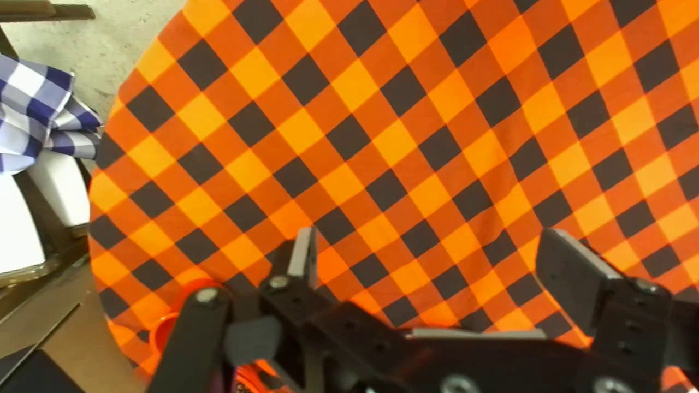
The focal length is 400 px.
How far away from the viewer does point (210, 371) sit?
84mm

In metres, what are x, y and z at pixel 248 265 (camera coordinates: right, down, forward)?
(-0.139, 0.092, 0.546)

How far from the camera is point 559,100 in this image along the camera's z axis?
45.6 cm

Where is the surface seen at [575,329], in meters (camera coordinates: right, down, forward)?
(0.328, 0.191, 0.583)

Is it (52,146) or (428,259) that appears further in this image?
(52,146)

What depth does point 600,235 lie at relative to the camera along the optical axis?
1.721 feet

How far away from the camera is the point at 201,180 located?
0.50 m

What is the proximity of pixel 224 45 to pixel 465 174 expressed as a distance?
0.32m

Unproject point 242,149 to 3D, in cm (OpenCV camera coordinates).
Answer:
(-12.9, -5.8, 48.2)

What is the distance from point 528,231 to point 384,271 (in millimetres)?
195

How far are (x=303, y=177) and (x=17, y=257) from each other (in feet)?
1.90

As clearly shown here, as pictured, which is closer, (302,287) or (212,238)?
(302,287)

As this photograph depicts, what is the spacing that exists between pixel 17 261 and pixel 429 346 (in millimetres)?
865

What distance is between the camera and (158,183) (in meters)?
0.50

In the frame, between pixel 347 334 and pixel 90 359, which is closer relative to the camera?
pixel 347 334

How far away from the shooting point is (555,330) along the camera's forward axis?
0.58 m

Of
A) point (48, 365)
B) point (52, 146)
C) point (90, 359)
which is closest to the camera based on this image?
point (52, 146)

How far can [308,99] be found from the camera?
45.8cm

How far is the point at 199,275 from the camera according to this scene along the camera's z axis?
55.3cm

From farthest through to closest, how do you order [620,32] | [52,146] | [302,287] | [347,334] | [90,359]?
[90,359], [52,146], [620,32], [302,287], [347,334]

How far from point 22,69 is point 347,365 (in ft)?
2.80

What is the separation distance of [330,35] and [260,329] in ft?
1.26

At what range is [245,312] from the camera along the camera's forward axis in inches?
4.40
